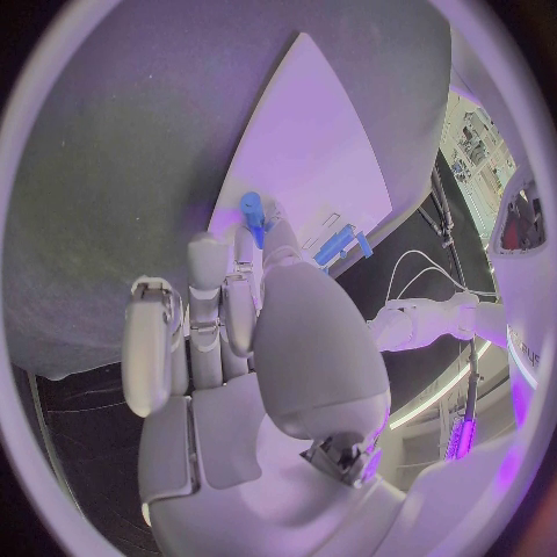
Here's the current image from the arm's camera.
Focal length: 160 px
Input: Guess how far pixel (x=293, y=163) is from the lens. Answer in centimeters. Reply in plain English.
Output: The depth is 9.3 cm.
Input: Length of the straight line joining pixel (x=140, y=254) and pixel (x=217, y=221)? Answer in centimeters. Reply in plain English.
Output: Around 6.3 cm.
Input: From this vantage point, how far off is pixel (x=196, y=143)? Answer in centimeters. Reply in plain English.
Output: Estimated at 6.0 cm.
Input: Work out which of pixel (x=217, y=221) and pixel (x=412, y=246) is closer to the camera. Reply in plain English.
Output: Should be pixel (x=217, y=221).
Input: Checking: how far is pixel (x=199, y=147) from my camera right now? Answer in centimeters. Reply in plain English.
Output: Estimated at 6.3 cm.
